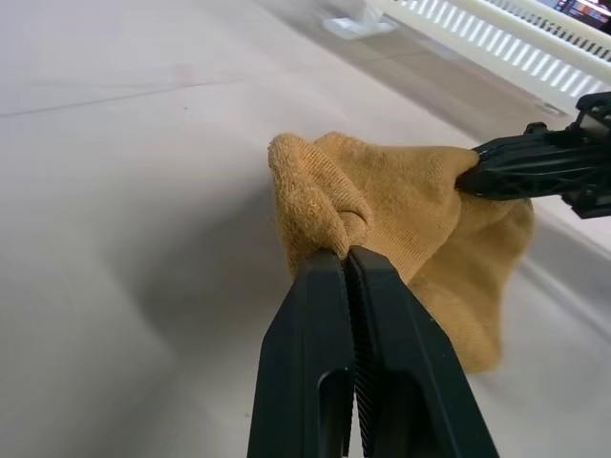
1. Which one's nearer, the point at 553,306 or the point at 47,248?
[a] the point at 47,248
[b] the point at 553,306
[a]
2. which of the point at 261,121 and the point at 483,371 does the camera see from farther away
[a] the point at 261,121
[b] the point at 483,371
[a]
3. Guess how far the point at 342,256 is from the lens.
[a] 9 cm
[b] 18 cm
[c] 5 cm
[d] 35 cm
[a]
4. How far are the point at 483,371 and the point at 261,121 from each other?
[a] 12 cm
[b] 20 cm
[b]
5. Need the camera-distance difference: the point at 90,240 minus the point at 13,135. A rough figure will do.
-3 cm
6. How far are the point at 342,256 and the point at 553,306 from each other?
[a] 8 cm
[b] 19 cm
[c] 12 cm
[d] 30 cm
[b]
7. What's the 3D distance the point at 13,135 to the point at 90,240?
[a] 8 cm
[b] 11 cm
[a]
